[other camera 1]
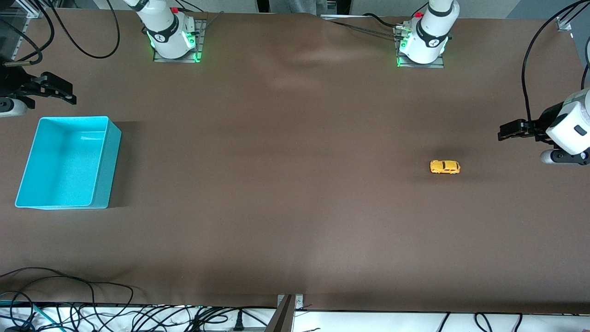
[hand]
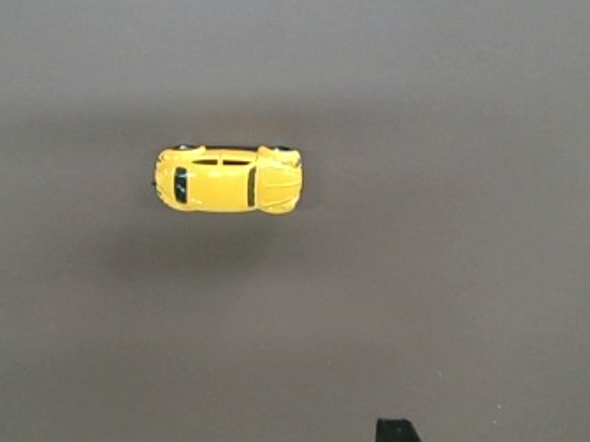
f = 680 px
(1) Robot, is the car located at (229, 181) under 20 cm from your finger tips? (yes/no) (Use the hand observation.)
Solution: no
